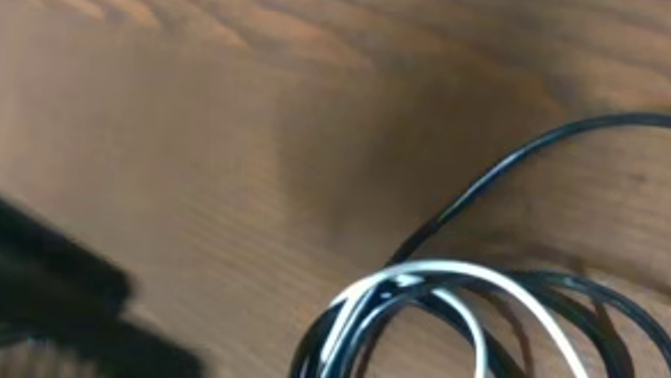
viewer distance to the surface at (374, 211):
11.3 inches
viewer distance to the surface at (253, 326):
11.9 inches
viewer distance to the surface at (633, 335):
8.1 inches
